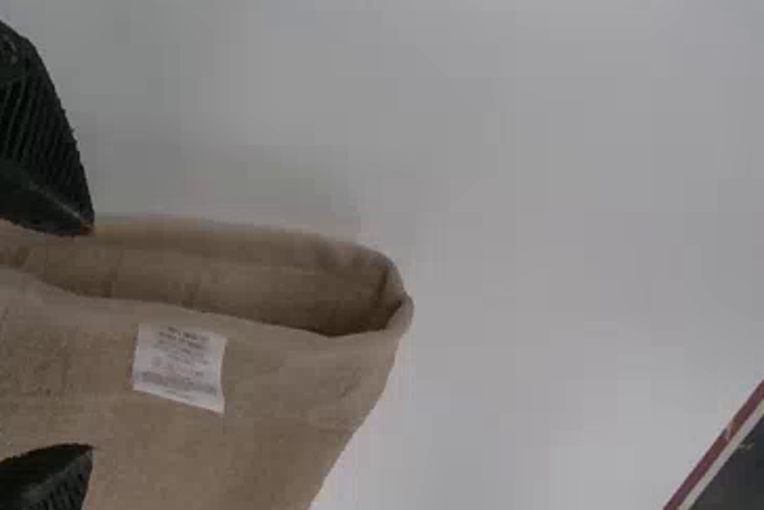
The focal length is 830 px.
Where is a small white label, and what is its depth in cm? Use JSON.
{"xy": [179, 362], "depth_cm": 26.4}
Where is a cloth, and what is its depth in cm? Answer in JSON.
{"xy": [1, 357], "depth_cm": 25.1}
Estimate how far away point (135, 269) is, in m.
0.261
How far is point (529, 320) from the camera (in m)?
0.394
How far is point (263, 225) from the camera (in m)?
0.277
